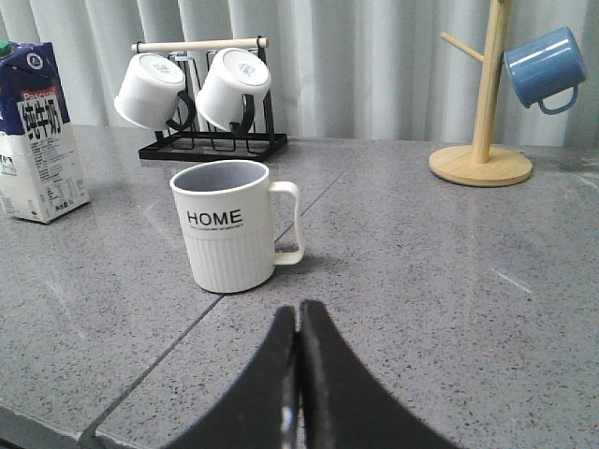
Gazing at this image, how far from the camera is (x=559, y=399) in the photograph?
0.28 m

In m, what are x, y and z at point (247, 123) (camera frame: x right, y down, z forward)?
(-0.068, -0.126, 0.641)

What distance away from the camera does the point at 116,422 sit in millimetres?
284

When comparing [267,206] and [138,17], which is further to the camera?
[138,17]

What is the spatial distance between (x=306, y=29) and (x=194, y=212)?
1.570 feet

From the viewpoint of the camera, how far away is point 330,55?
75.5cm

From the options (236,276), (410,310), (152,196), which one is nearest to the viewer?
(410,310)

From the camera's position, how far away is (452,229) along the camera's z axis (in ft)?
1.57

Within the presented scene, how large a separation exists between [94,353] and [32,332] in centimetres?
6.8

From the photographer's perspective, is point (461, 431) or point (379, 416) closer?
point (379, 416)

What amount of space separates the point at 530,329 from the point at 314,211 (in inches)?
10.50

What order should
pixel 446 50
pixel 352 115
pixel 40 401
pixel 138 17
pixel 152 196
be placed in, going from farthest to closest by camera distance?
1. pixel 138 17
2. pixel 352 115
3. pixel 446 50
4. pixel 152 196
5. pixel 40 401

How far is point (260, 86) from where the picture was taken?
63.2cm

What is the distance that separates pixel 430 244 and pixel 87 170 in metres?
0.55

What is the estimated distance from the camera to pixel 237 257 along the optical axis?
382 mm

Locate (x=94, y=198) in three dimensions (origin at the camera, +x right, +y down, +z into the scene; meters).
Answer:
(-0.269, -0.020, 0.619)

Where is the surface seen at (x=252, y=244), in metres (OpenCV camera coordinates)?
(-0.037, 0.026, 0.383)

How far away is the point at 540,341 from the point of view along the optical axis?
32.1cm

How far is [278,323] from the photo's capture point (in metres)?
0.10

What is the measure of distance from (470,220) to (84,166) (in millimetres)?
593

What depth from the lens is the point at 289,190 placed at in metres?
0.38

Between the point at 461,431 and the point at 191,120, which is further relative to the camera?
the point at 191,120

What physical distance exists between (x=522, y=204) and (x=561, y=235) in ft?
0.24
